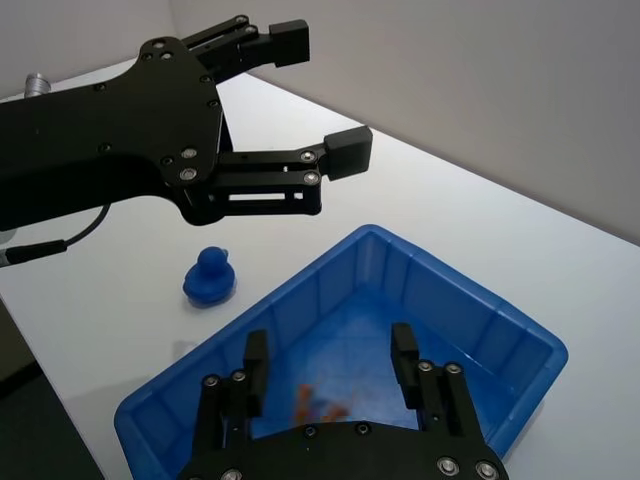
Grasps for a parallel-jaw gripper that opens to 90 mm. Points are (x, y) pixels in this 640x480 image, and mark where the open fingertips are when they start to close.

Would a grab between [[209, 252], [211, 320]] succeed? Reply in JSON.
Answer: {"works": true}

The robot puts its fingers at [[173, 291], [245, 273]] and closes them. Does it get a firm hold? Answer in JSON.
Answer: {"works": true}

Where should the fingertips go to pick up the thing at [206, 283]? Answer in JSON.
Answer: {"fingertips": [[173, 289], [245, 272]]}

